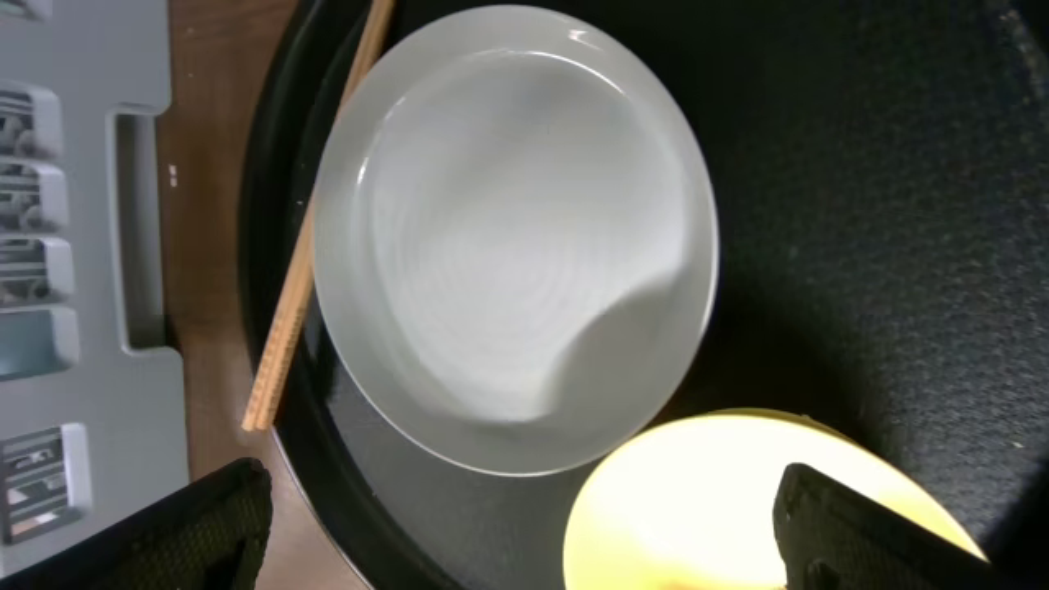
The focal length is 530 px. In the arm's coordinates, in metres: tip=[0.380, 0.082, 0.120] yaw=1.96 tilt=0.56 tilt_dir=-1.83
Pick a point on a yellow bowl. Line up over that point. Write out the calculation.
Yellow bowl: at (667, 531)
Going straight down, the gripper lands at: (658, 361)
Gap right in the picture ~ 0.007 m
Gap up in the picture ~ -0.062 m
Picture right, in the arm's axes = (cos(yaw), sin(yaw)) = (cos(1.96), sin(1.96)) = (-0.379, 0.925)
Picture up, in the arm's axes = (-sin(yaw), cos(yaw)) = (-0.925, -0.379)
Move = gap right * picture right + gap up * picture up = 0.007 * (-0.379, 0.925) + (-0.062) * (-0.925, -0.379) = (0.055, 0.030) m
New position = tip + move = (0.380, 0.082) + (0.055, 0.030) = (0.435, 0.112) m
Length of the move = sqrt(0.055**2 + 0.030**2) = 0.063 m
Lined up before the move (within 0.02 m)? 0.063 >= 0.02, so no
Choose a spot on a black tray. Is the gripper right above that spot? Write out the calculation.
Black tray: at (864, 105)
Going straight down, the gripper lands at: (658, 361)
Gap right in the picture ~ 0.061 m
Gap up in the picture ~ 0.087 m
Picture right, in the arm's axes = (cos(yaw), sin(yaw)) = (cos(1.96), sin(1.96)) = (-0.379, 0.925)
Picture up, in the arm's axes = (-sin(yaw), cos(yaw)) = (-0.925, -0.379)
Move = gap right * picture right + gap up * picture up = 0.061 * (-0.379, 0.925) + 0.087 * (-0.925, -0.379) = (-0.104, 0.023) m
New position = tip + move = (0.380, 0.082) + (-0.104, 0.023) = (0.276, 0.105) m
Length of the move = sqrt((-0.104)**2 + 0.023**2) = 0.107 m
Lined up (within 0.02 m)? 0.107 >= 0.02, so no
